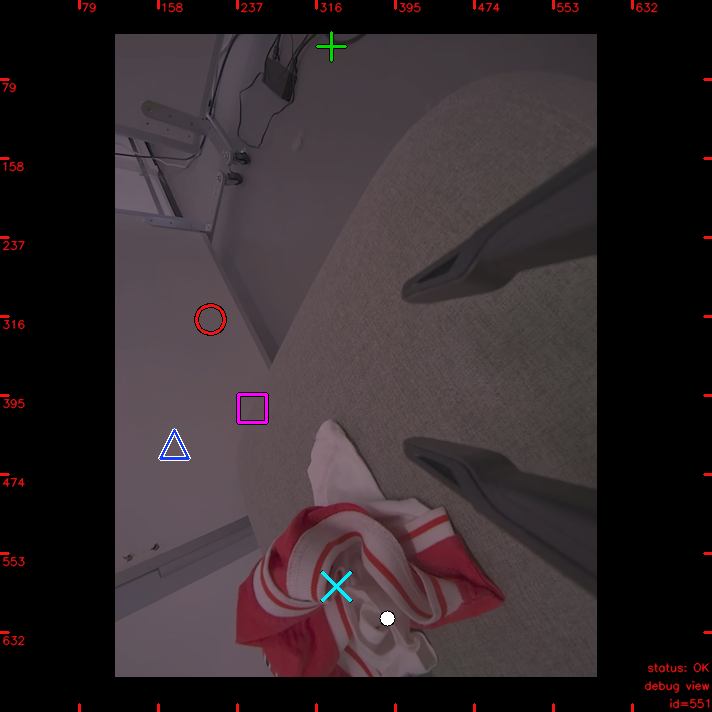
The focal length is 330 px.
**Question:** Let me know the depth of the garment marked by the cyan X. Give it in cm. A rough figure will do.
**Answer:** It's 16cm away.

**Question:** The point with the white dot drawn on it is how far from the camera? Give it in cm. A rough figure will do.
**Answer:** It's 15cm away.

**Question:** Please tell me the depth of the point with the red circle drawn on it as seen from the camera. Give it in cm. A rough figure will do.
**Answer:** Depth: 96cm.

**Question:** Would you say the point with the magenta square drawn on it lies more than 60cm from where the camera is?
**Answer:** No

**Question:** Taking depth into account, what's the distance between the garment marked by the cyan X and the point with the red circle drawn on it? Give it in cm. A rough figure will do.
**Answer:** 92cm or so.

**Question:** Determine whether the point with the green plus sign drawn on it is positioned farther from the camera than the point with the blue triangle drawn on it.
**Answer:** Yes

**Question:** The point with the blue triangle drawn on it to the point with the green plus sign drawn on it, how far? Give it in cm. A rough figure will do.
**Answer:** Close to 98cm.

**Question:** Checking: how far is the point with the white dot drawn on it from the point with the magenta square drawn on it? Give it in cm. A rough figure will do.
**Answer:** They're about 28cm apart.

